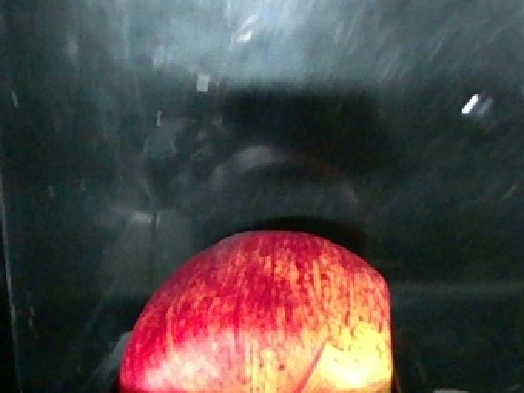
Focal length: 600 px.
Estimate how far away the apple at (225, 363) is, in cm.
13.0
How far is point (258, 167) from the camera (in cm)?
18.8
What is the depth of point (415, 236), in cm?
19.5
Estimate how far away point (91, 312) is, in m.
0.20
